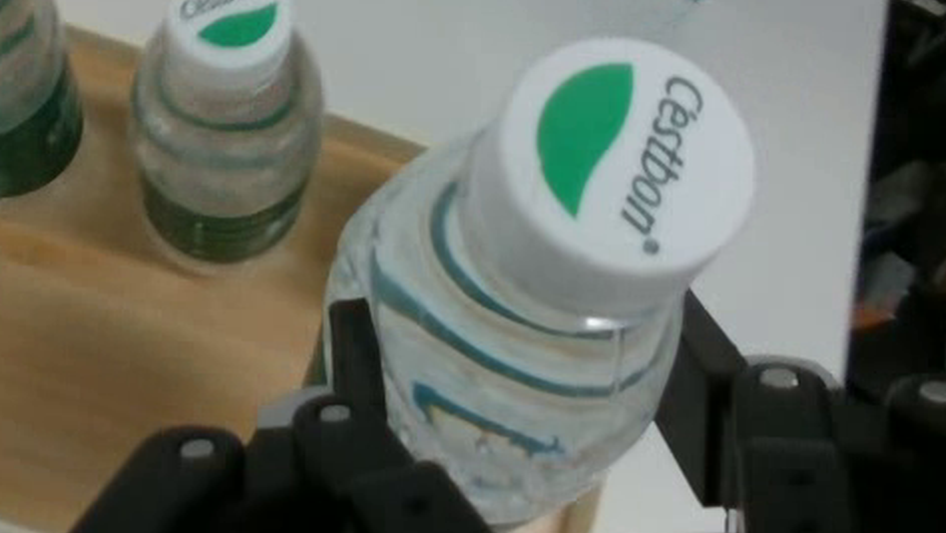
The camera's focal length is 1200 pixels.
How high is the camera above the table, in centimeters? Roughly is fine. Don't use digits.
forty-seven centimetres
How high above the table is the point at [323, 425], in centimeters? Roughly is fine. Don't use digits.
thirty-three centimetres
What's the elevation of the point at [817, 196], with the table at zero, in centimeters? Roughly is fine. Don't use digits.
zero centimetres
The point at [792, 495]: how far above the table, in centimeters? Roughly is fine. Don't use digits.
thirty-six centimetres
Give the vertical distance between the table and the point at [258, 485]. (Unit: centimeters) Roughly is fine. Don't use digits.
thirty-three centimetres
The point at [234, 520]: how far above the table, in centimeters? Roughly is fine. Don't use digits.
thirty-three centimetres
